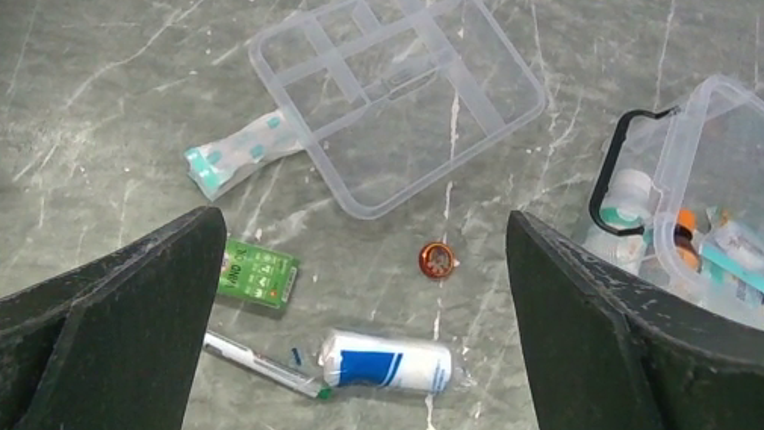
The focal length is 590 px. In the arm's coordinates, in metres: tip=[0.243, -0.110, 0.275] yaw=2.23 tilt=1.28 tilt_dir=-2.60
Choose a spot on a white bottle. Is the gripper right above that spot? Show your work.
White bottle: at (625, 206)
Going straight down, the gripper lands at: (244, 328)
Gap right in the picture ≈ 0.232 m
Gap up in the picture ≈ 0.079 m
Picture right, in the arm's axes = (cos(yaw), sin(yaw)) = (cos(2.23), sin(2.23)) = (-0.612, 0.790)
Picture up, in the arm's axes = (-sin(yaw), cos(yaw)) = (-0.790, -0.612)
Move = gap right × picture right + gap up × picture up = 0.232 × (-0.612, 0.790) + 0.079 × (-0.790, -0.612) = (-0.204, 0.135) m
Goal = tip + move = (0.243, -0.110) + (-0.204, 0.135) = (0.039, 0.025) m
Length of the move = √((-0.204)² + 0.135²) = 0.245 m
Lined up (within 0.02 m)? 0.245 ≥ 0.02, so no
